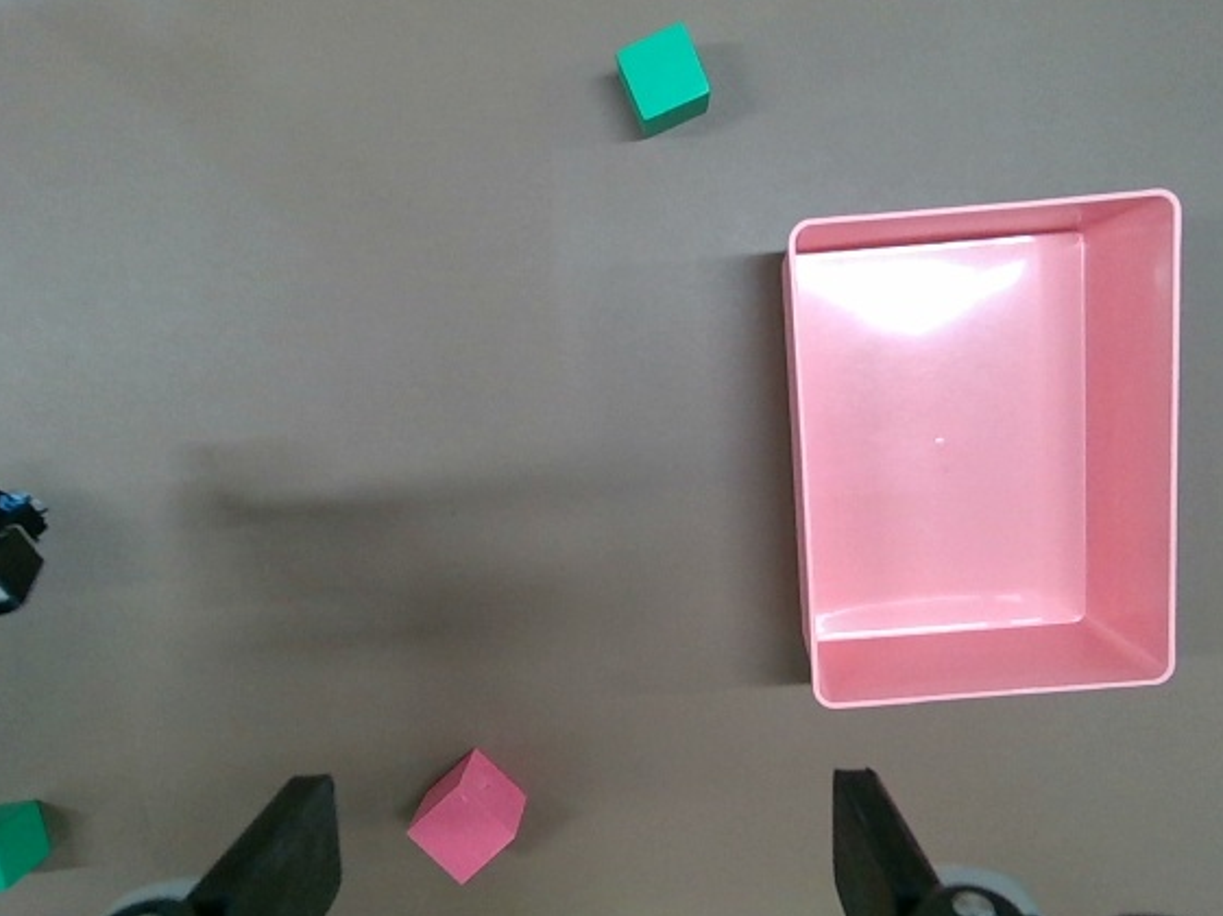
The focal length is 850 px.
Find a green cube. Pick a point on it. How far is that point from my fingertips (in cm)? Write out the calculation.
Where the fingertips would meet: at (586, 784), depth ≈ 16.4 cm
Green cube: at (659, 68), depth ≈ 55.8 cm
Forward = object depth − fingertip depth = 55.8 − 16.4 = 39.4 cm
Right of the fingertips ≈ 2.2 cm
Down from the fingertips ≈ -33.1 cm
Straight-line distance = √(forward² + right² + down²) = √(39.4² + 2.2² + (-33.1)²) = 51.5 cm
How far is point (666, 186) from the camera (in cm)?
61.2
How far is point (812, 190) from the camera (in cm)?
61.0
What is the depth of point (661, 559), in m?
0.658
